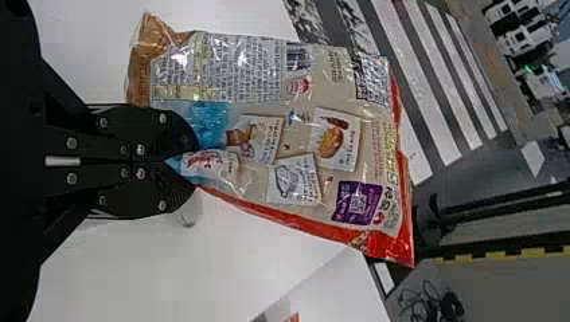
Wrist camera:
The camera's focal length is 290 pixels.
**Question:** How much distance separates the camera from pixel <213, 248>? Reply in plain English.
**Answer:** The depth at pixel <213, 248> is 0.32 metres.

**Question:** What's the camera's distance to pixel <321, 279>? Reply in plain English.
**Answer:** The camera is separated from pixel <321, 279> by 0.46 metres.

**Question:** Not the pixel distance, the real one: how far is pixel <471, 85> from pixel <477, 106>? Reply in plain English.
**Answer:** Pixel <471, 85> and pixel <477, 106> are 0.41 metres apart.

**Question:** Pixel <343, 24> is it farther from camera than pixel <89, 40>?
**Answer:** Yes.

